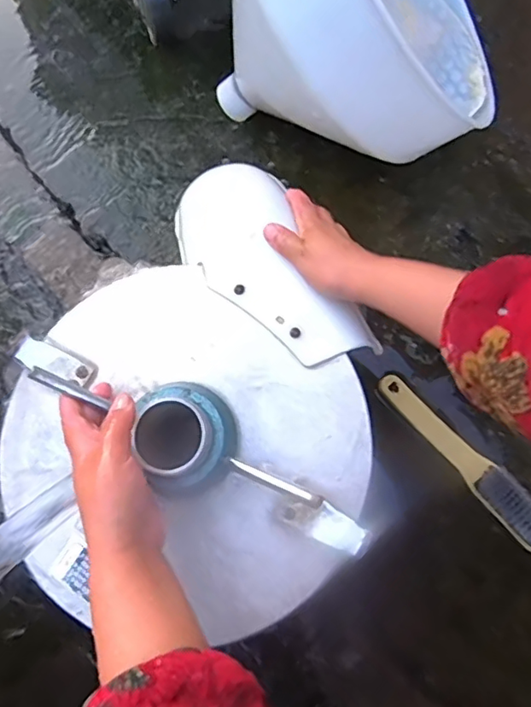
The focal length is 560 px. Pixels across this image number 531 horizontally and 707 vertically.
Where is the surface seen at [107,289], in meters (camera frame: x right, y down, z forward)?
(-0.153, -0.062, 0.530)

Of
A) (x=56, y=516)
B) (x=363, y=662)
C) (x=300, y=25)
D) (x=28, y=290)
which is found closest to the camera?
(x=56, y=516)

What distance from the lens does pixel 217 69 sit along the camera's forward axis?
0.73 m

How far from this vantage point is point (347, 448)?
0.48 m

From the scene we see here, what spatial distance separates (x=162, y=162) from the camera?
27.57 inches

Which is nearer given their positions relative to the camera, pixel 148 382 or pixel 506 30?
pixel 148 382

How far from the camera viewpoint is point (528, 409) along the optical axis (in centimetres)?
35.9

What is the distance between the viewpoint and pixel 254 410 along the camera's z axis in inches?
19.37

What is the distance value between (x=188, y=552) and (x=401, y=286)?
0.28 meters

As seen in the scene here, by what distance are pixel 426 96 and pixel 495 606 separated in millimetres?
490

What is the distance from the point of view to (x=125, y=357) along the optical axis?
1.678 ft

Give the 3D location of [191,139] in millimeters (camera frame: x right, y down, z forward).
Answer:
(-97, -280, 710)

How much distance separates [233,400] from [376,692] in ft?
1.09

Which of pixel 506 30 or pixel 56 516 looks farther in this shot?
pixel 506 30

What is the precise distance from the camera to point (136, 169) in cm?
69.6

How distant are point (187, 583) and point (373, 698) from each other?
25.0 cm

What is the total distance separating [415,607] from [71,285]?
0.52 metres

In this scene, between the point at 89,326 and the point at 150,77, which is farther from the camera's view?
the point at 150,77

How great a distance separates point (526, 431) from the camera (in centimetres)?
36.8

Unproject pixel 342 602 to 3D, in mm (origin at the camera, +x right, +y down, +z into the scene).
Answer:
(78, 251, 580)

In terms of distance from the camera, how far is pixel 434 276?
0.44 meters

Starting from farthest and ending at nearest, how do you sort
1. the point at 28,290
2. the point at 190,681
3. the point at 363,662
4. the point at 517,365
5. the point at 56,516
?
the point at 28,290, the point at 363,662, the point at 56,516, the point at 517,365, the point at 190,681

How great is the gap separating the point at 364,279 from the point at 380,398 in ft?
0.64
